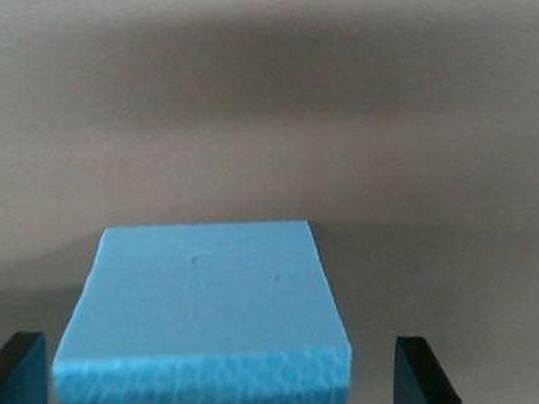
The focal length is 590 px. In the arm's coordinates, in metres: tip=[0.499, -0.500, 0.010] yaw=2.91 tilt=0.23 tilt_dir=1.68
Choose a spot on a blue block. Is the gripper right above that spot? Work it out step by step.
Blue block: at (202, 365)
Going straight down, the gripper lands at: (222, 347)
Error right in the image ≈ -0.004 m
Error up in the image ≈ 0.028 m (measured in the arm's xy plane; from this camera angle, the point appears below the landing spot)
Image right, in the arm's axes = (cos(yaw), sin(yaw)) = (cos(2.91), sin(2.91)) = (-0.973, 0.230)
Image up, in the arm's axes = (-sin(yaw), cos(yaw)) = (-0.230, -0.973)
Move = error right · image right + error up · image up = -0.004 · (-0.973, 0.230) + 0.028 · (-0.230, -0.973) = (-0.003, -0.028) m
New position = tip + move = (0.499, -0.500) + (-0.003, -0.028) = (0.496, -0.528) m
Length of the move = √((-0.003)² + (-0.028)²) = 0.028 m
Lined up (within 0.02 m)? 0.028 ≥ 0.02, so no
